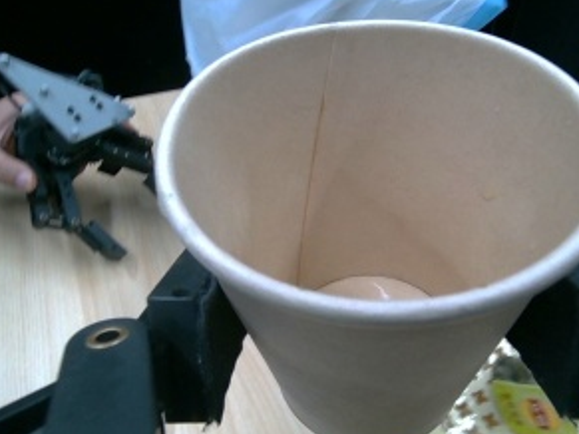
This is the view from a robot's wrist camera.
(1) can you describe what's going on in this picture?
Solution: a pale paper cup seen from above fills most of the view, with black gripper fingers on either side of it. behind it on a light wooden table there's a black and grey mechanical claw with someone's hand by it. there's also a translucent plastic bag at the top and some patterned packaging with a yellow label at the lower right.
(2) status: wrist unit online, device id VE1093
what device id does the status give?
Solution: VE1093
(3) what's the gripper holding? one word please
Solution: cup
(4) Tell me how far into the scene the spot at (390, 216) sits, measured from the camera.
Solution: Around 13.3cm.
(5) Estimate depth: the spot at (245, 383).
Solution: Around 31.3cm.
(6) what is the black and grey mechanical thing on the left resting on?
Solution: a light wooden table
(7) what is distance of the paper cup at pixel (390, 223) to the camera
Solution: Around 13.6cm.
